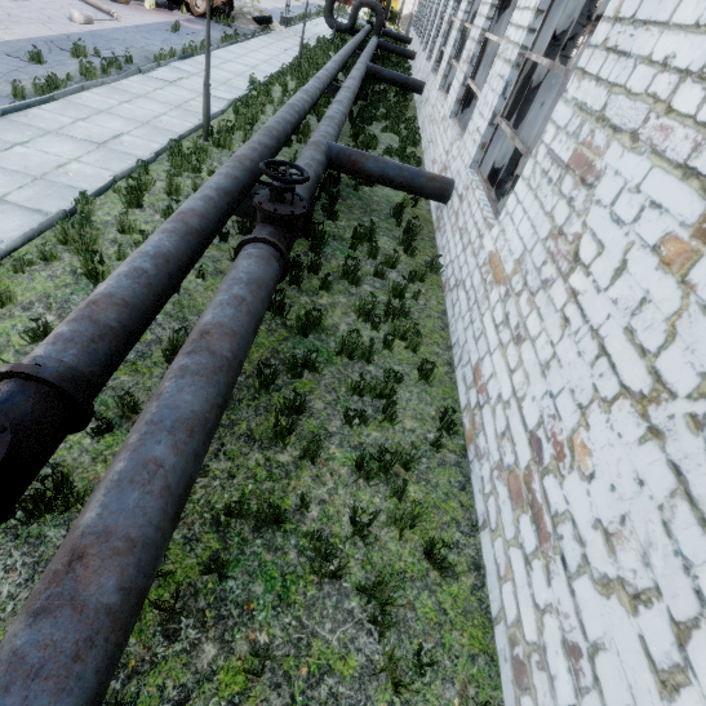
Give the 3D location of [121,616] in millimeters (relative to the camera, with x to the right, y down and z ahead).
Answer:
(-1265, 1440, 2362)

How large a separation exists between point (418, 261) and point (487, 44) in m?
6.75

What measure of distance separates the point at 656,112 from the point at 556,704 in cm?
455

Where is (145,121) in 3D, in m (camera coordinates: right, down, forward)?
(-5.23, -5.86, 10.37)

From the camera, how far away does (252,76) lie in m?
15.5

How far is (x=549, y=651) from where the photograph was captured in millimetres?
3125

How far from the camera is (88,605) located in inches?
89.0

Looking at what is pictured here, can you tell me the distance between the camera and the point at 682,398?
248 centimetres

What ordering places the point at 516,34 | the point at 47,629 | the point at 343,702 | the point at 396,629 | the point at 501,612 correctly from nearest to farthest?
the point at 47,629 < the point at 343,702 < the point at 396,629 < the point at 501,612 < the point at 516,34

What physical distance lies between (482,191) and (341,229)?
3.00m

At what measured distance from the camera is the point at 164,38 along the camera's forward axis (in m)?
17.5

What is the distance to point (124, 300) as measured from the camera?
394cm

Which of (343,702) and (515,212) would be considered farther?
(515,212)

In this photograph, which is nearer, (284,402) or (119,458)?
(119,458)

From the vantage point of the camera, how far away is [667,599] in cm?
231

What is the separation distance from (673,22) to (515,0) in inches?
377

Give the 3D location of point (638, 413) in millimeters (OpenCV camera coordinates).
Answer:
(1949, 408, 2780)

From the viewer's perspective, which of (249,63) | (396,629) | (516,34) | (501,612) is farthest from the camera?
(249,63)

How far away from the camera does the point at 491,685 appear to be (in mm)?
3562

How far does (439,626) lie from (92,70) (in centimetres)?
1501

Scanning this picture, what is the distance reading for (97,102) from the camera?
10.5 metres

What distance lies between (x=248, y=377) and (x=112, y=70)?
13.1 m

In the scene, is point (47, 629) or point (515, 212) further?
point (515, 212)
